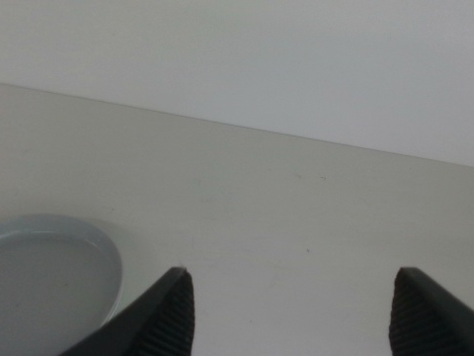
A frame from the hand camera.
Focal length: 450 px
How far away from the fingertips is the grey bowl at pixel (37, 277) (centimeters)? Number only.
39.8

